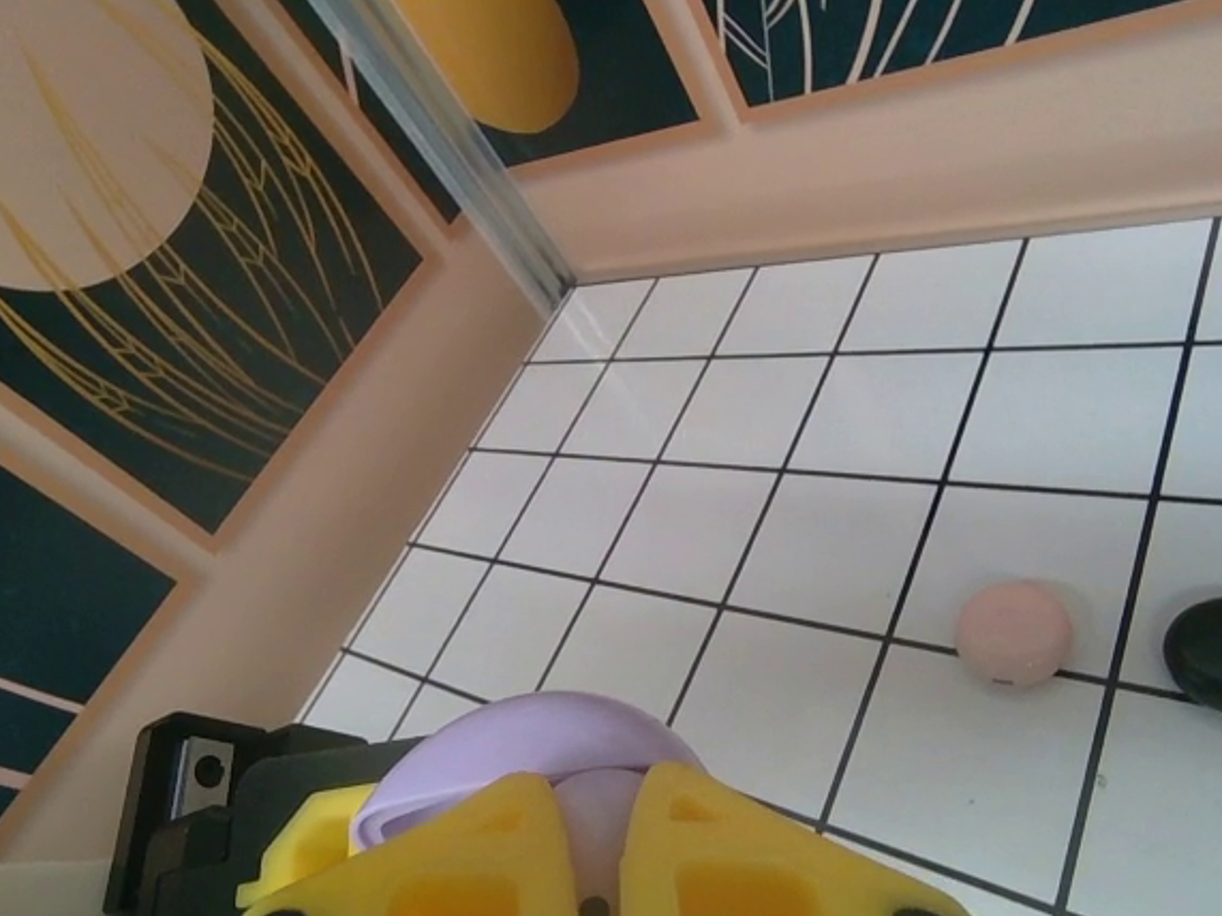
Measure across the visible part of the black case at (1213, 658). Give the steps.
True size: about 4.5 cm
Edges: (1213, 598), (1213, 707)
Size in the image = 707 - 598 = 109 px
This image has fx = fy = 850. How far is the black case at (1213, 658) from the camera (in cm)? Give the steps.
Distance = focal length * true size / size in the image = 850 * 4.5 / 109 = 35.1 cm
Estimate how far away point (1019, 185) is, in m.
0.556
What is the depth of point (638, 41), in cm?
60.6
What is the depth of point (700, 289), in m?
0.701
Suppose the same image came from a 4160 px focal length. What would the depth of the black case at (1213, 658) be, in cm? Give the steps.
Distance = focal length * true size / size in the image = 4160 * 4.5 / 109 = 171.7 cm
